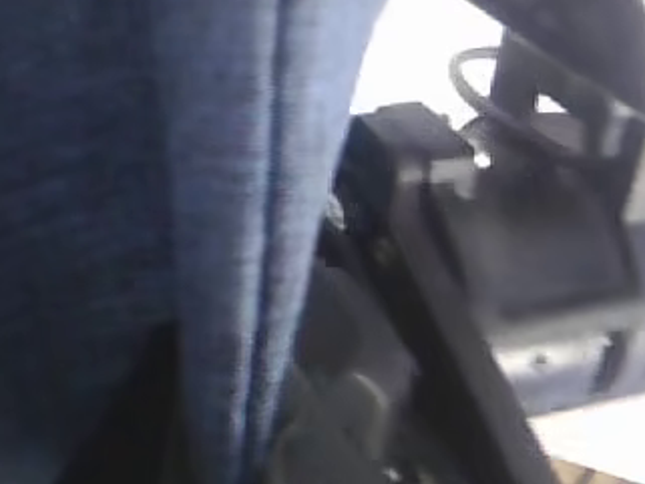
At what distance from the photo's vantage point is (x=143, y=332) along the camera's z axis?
0.369 feet

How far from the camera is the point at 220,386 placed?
0.095m

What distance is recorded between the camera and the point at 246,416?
0.094 metres

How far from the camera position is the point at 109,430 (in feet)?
0.302

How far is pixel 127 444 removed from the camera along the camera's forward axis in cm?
9.0

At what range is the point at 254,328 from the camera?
92 mm
